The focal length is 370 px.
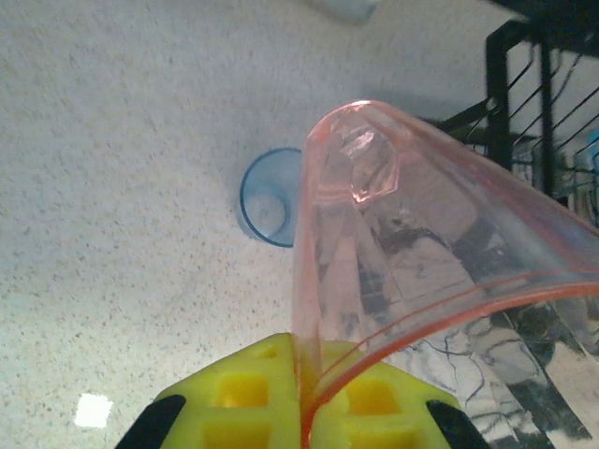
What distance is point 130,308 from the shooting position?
0.39m

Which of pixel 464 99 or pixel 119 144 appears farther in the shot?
pixel 464 99

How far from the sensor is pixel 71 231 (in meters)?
0.38

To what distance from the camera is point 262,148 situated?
441 mm

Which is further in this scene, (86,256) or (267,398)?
(86,256)

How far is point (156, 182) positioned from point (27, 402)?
0.26m

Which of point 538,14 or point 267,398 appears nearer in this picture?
point 267,398

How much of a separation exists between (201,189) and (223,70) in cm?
14.7

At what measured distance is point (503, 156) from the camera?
231 millimetres

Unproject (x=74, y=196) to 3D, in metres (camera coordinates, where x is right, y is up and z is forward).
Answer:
(-0.241, 0.029, 0.386)

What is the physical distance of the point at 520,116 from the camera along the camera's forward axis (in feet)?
1.78

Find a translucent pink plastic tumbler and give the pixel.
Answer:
[422, 234]

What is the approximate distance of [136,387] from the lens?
0.39 m

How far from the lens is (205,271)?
415mm

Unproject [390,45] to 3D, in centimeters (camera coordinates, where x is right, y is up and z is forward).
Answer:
(12.5, 24.5, 49.7)

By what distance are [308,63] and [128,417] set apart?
0.46 meters

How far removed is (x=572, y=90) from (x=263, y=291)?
0.58 metres

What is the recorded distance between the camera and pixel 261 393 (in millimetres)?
71
